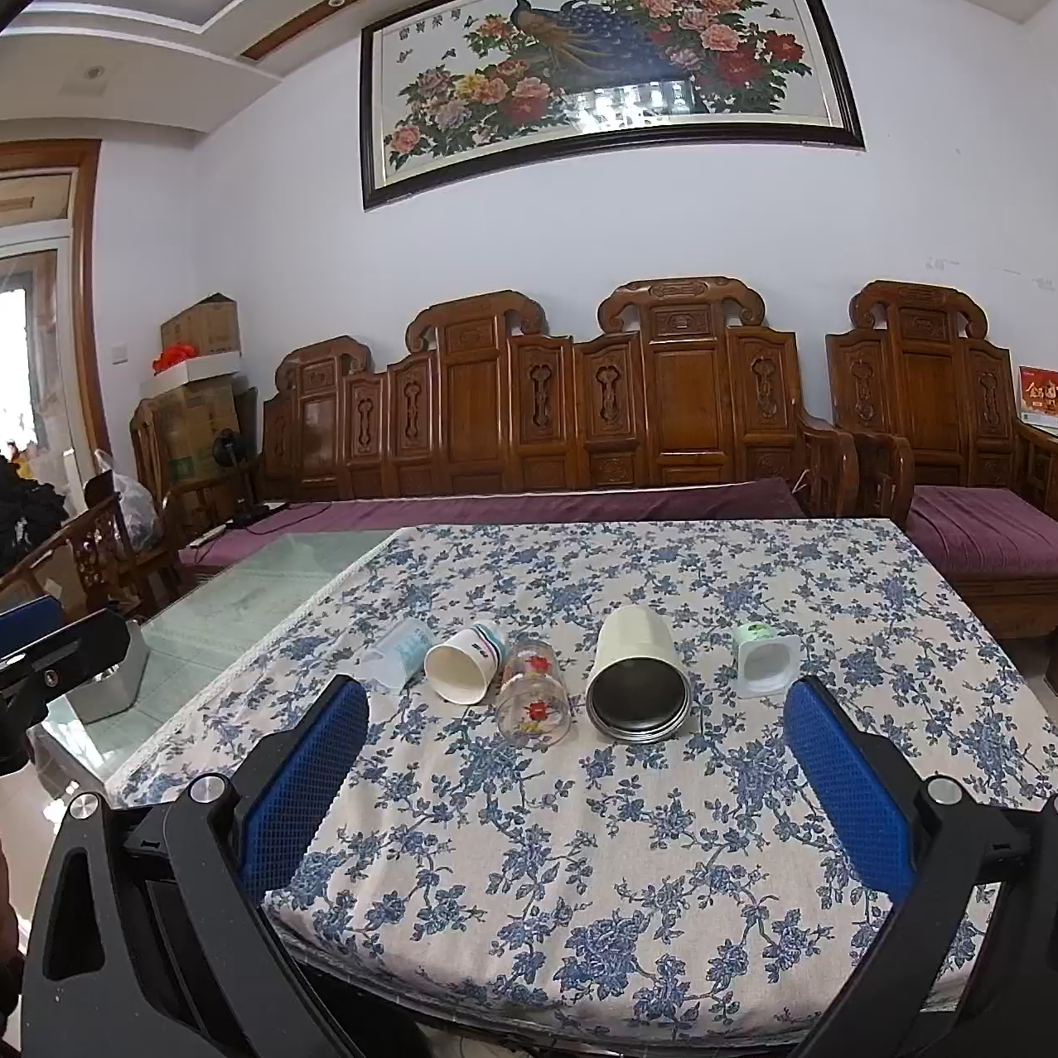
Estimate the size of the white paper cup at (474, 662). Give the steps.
Physical size: about 8.8 cm
Opposite edges: (432, 688), (503, 646)
Apparent size = sqrt((503 - 432)^2 + (688 - 646)^2) = 82 px
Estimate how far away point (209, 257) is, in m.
1.772
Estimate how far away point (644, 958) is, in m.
0.233
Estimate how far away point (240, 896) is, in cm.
4.4
